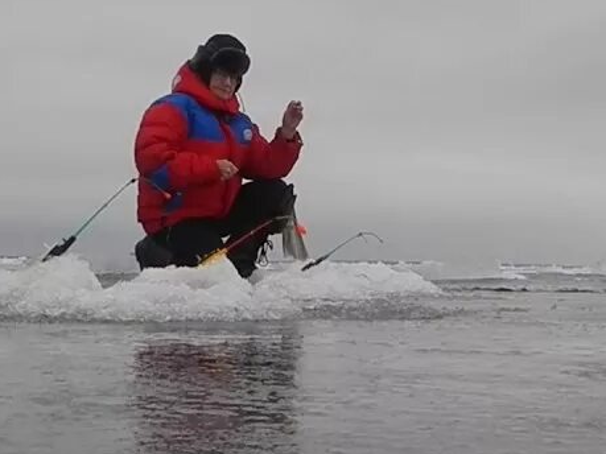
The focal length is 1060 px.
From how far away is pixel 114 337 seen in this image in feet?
17.9

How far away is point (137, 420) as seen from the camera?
2.88 m

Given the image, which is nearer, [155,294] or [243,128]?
[155,294]

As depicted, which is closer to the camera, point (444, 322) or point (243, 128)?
point (444, 322)

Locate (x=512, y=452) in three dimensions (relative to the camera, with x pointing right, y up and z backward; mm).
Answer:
(501, -538, -2611)

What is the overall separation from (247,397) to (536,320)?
4.95m

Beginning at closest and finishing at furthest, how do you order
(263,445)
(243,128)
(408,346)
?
1. (263,445)
2. (408,346)
3. (243,128)

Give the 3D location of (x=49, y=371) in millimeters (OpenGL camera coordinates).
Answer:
(-936, -532, -3906)

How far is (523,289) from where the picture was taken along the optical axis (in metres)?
15.4

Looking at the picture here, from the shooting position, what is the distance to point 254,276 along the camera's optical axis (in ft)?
30.2

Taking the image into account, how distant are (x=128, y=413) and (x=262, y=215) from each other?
651 centimetres

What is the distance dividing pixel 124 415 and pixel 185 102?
5.91 m

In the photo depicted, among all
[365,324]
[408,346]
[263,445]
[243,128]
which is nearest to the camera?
[263,445]

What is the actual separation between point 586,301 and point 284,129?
4592 mm

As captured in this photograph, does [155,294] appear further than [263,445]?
Yes

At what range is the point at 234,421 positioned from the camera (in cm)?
292

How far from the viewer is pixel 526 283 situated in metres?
19.2

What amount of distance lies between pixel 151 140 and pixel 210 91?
2.53 feet

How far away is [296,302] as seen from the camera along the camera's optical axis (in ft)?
27.8

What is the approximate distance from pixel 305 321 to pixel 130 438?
177 inches

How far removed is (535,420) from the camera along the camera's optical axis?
3091 mm

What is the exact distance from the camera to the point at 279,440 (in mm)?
2667

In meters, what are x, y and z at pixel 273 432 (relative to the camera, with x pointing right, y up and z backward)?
(-0.08, -0.53, -2.77)
